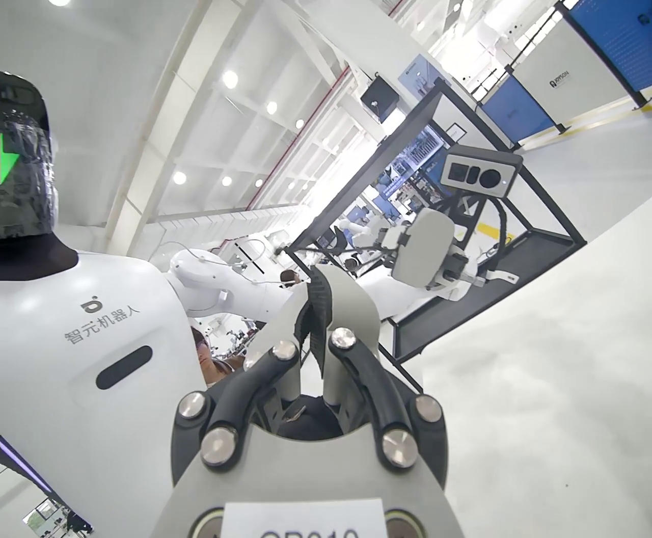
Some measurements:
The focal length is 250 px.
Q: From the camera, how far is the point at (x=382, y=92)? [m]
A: roughly 2.64 m
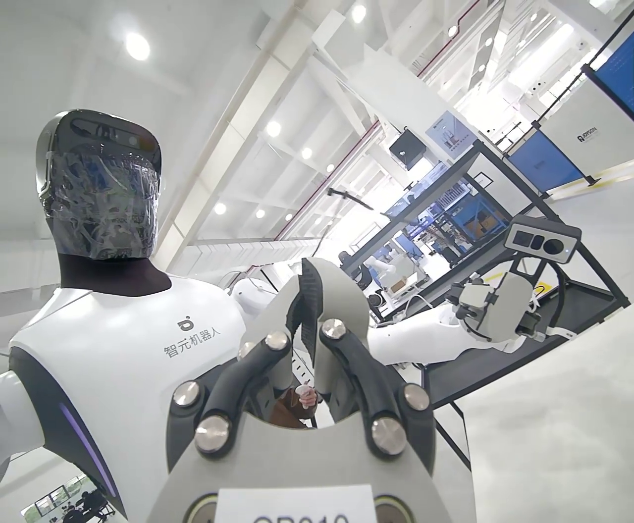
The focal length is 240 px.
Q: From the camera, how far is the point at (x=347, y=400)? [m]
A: roughly 0.07 m
